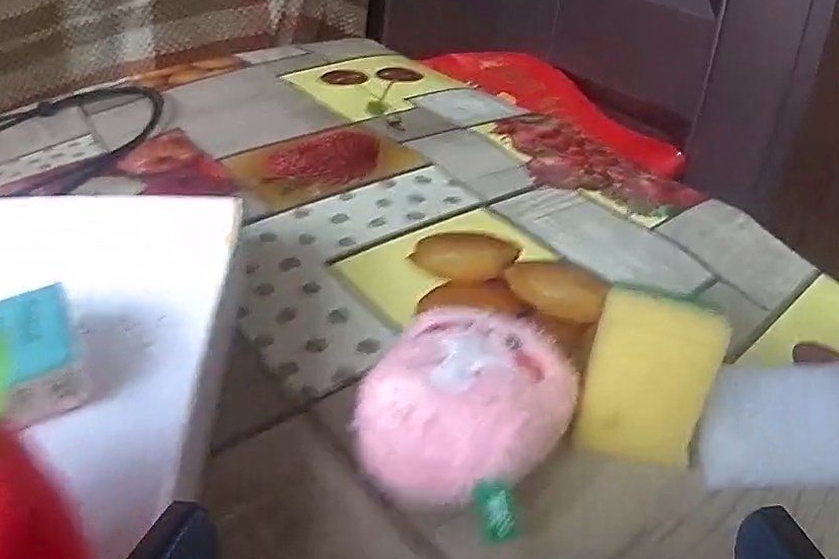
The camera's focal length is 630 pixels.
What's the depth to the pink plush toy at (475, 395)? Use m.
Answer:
About 0.17 meters.
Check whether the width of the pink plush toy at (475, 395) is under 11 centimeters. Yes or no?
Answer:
Yes.
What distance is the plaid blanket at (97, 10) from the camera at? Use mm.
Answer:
About 456 millimeters.
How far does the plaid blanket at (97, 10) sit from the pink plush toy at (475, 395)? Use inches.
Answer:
About 22 inches.
